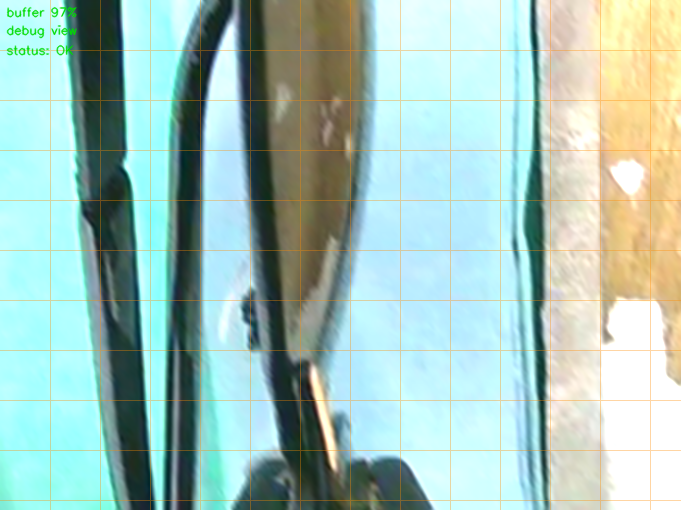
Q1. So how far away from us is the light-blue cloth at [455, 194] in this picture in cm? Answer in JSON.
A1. {"answer_cm": 15.4}

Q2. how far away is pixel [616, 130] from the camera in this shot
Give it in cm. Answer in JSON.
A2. {"answer_cm": 14.3}

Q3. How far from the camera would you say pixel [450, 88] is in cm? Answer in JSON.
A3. {"answer_cm": 14.9}

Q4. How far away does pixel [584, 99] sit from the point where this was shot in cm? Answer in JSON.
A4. {"answer_cm": 13.5}

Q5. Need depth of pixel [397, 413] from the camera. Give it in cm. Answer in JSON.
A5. {"answer_cm": 17.5}

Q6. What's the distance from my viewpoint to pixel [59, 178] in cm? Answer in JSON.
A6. {"answer_cm": 14.1}

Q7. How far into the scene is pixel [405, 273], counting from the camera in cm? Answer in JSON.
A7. {"answer_cm": 16.4}

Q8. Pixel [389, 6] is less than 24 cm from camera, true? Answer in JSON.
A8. {"answer": true}

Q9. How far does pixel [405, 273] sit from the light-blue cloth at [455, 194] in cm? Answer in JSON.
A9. {"answer_cm": 1.7}

